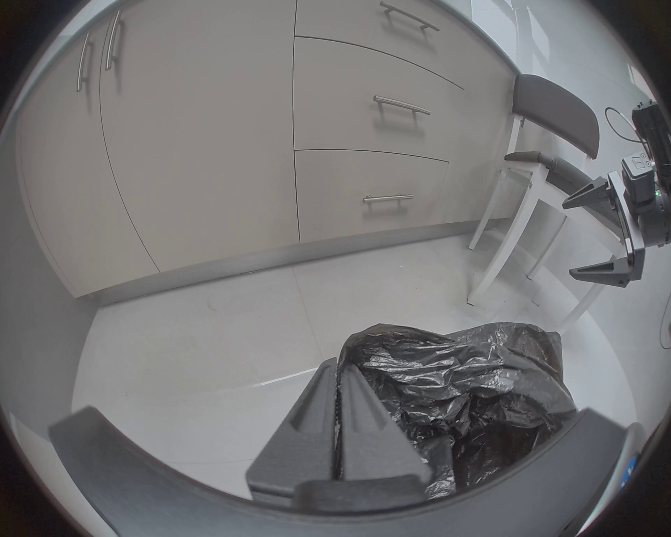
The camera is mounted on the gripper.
distance camera the surface at (201,180)
Round it. 27 cm.
Depth estimate for the surface at (226,370), please. Round it. 30 cm.
How long would a straight line from the surface at (278,336) to the surface at (226,370) be? Round it. 13 cm.
Range to the surface at (466,144)? Round it. 42 cm.
From the camera, how far is the surface at (282,321)? Round it. 41 cm.
